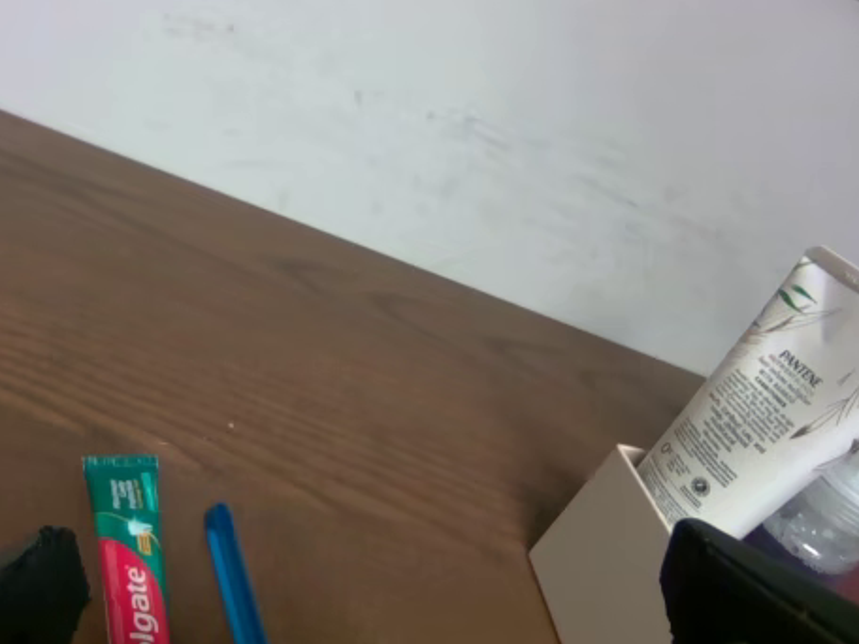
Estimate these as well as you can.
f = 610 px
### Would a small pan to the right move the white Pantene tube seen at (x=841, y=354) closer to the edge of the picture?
No.

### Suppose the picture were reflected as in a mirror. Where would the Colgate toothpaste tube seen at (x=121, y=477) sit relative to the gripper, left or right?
Right.

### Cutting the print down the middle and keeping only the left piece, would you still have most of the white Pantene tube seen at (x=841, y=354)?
No.

